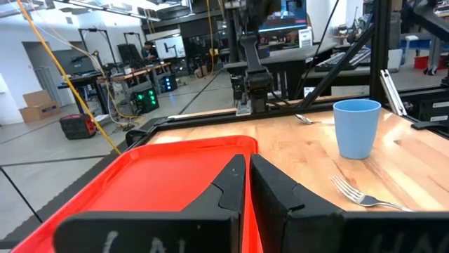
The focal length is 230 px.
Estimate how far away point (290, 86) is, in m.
1.04
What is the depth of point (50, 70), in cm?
552.0
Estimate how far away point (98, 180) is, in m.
0.49
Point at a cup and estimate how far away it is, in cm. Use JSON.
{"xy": [356, 128], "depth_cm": 40.3}
